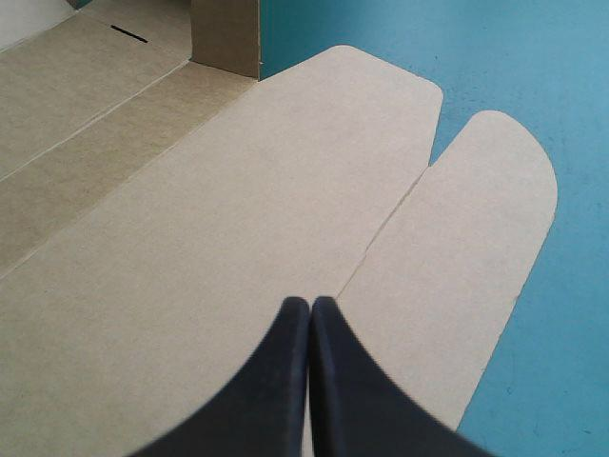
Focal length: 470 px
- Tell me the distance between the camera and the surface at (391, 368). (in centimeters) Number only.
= 27.6
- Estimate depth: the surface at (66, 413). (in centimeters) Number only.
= 25.9
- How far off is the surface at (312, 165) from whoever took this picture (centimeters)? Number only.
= 39.0
